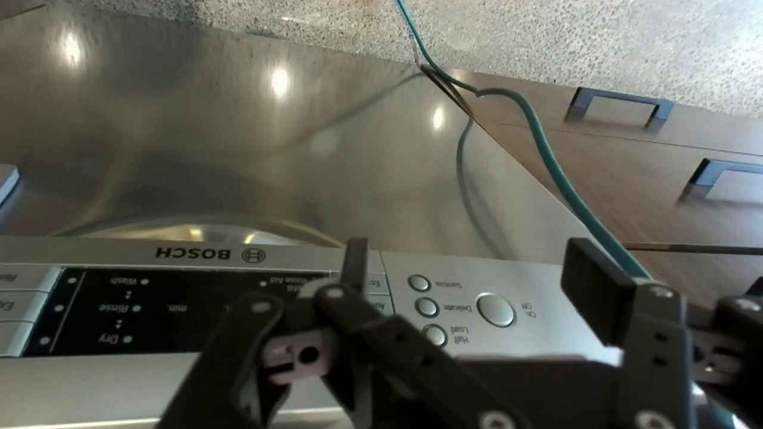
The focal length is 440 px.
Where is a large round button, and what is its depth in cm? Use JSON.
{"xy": [496, 310], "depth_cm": 23.7}
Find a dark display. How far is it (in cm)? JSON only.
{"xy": [117, 311], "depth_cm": 18.5}
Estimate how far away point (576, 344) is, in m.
0.236
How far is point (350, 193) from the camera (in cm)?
35.0
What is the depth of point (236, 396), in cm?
8.2
